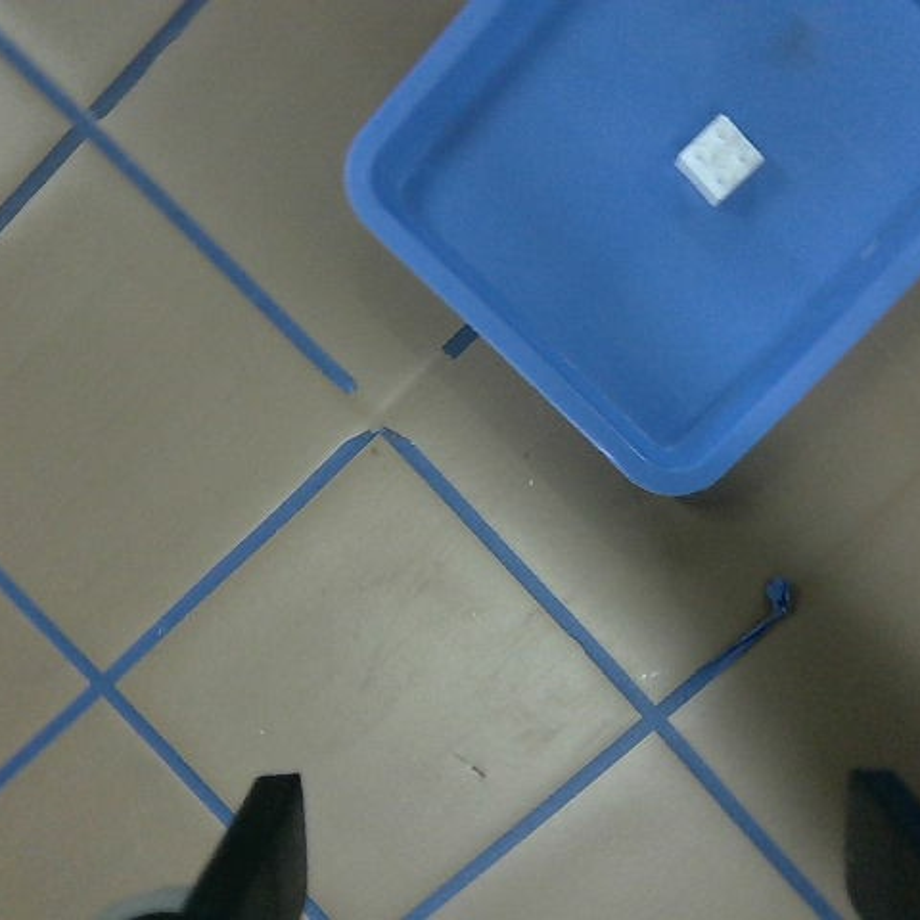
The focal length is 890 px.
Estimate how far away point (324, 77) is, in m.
0.489
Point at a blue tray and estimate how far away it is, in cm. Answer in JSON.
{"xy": [673, 321], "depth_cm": 47.3}
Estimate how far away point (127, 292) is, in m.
0.510
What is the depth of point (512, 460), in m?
0.495
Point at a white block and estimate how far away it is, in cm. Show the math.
Location: (721, 158)
Edges: (695, 184), (745, 134)
Apparent size = √((745 − 695)² + (184 − 134)²) = 71 px
Real size ≈ 3.6 cm
Distance from the camera = focal length × real size ÷ apparent size = 890 × 3.6 ÷ 71 = 45.1 cm
